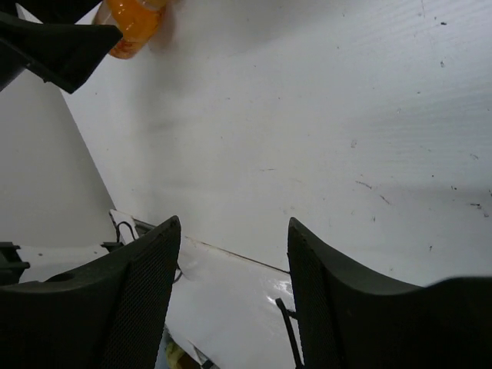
Q: How far does the hand need to go straight ahead to be even with the bottle?
A: around 29.0 centimetres
Q: How far laterally do the gripper fingers have to travel to be aligned with the bottle?
A: left: 12.2 centimetres
